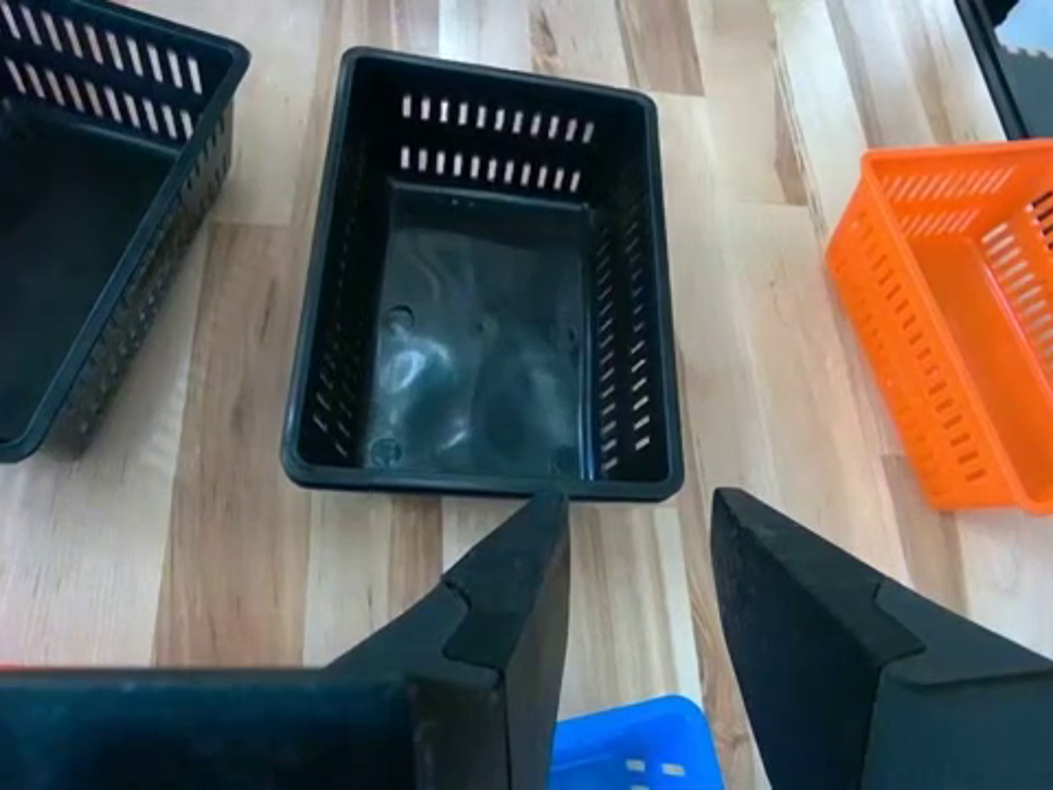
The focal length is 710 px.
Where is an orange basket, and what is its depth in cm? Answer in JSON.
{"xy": [1049, 396], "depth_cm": 33.1}
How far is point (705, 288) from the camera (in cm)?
31.5
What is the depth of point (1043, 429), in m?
0.32
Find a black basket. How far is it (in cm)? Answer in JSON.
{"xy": [483, 380], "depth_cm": 27.1}
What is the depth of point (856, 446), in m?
0.30
